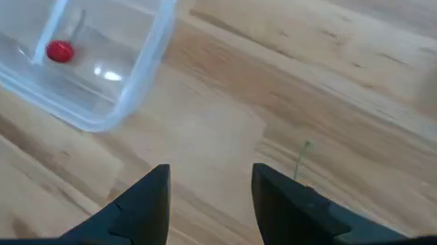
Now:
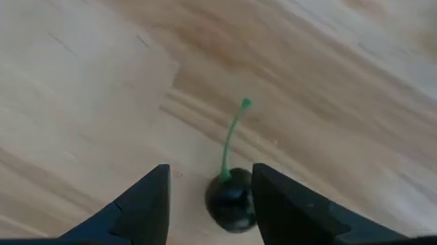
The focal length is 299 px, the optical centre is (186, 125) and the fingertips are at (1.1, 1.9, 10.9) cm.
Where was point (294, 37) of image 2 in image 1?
[336, 108]
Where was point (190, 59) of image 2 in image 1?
[273, 121]
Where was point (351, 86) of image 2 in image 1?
[377, 135]
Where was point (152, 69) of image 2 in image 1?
[251, 127]
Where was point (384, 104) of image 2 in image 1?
[403, 147]
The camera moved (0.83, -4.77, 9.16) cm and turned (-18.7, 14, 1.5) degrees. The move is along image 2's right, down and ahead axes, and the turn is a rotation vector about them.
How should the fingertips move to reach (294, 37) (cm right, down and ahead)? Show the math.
Same point in image 1: (336, 108)
Lens distortion: small
With the camera's turn undone = (336, 108) rotated by (18.7, -14, -1.5) degrees = (258, 7)
Shift in x = 258 − 294 = -36 px
Pixels from centre = 258 − 186 = 72 px
Depth = (focal length × move right − pixels from centre × move ahead) / shift = (299 × 0.83 − 72 × 9.16) / (-36) = (248.17 − 659.52) / (-36) = -411.35 / (-36) = 11.4 cm
Right of the camera = (x − centre x) × depth / focal length = (294 − 186) × 11.4 / 299 = 4.1 cm
Down from the camera = (y − centre y) × depth / focal length = (37 − 125) × 11.4 / 299 = -3.4 cm
From the fingertips = (right, down, depth) − fingertips = (4.1, -3.4, 11.4) − (1.1, 1.9, 10.9) = (3.0, -5.3, 0.5) cm
Between the fingers? no
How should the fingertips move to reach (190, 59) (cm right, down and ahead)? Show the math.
Same point in image 1: (273, 121)
Lens distortion: small
With the camera's turn undone = (273, 121) rotated by (18.7, -14, -1.5) degrees = (198, 20)
Shift in y = 20 − 59 = -39 px
Pixels from centre = 20 − 125 = -105 px
Depth = (focal length × move down − pixels from centre × move ahead) / shift = (299 × (-4.77) − (-105) × 9.16) / (-39) = (-1426.23 − (-961.8)) / (-39) = -464.43 / (-39) = 11.9 cm
Right of the camera = (x − centre x) × depth / focal length = (190 − 186) × 11.9 / 299 = 0.2 cm
Down from the camera = (y − centre y) × depth / focal length = (59 − 125) × 11.9 / 299 = -2.6 cm
From the fingertips = (right, down, depth) − fingertips = (0.2, -2.6, 11.9) − (1.1, 1.9, 10.9) = (-0.9, -4.5, 1.0) cm
Between the fingers? no
